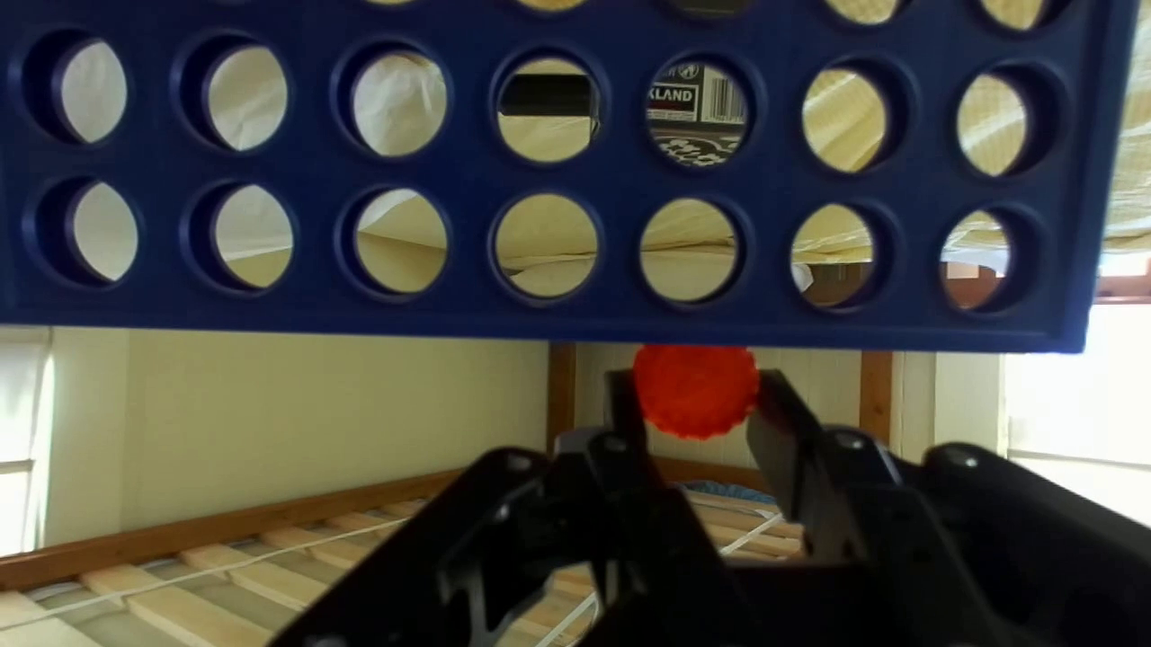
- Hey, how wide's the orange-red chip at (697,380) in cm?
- 2.9 cm.
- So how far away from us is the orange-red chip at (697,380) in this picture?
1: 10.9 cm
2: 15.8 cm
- 2
